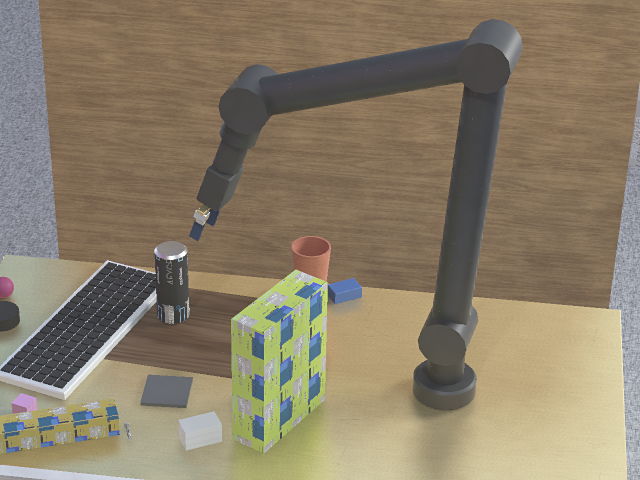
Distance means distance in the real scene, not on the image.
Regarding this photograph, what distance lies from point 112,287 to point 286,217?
19.63 inches

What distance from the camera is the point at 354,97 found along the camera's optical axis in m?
2.283

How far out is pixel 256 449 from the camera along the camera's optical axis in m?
2.392

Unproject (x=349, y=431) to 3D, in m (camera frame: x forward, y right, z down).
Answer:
(2.435, 0.044, 0.288)

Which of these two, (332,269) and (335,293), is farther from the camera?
(332,269)

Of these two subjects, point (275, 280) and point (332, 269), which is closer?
point (275, 280)

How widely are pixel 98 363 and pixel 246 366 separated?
0.343 m

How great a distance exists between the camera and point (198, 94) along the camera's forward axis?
2.997 meters

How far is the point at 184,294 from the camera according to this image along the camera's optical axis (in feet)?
8.653

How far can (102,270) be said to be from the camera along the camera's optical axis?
2.765 metres

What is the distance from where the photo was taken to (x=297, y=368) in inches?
94.07

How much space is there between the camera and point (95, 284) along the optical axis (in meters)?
2.728

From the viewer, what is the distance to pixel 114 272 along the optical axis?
2.760m

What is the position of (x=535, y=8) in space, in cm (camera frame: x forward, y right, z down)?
(281.7, 37.5, -40.3)

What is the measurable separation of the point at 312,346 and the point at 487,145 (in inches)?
16.12

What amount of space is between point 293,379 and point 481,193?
1.290 ft

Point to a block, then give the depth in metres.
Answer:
[344,291], 2.716 metres
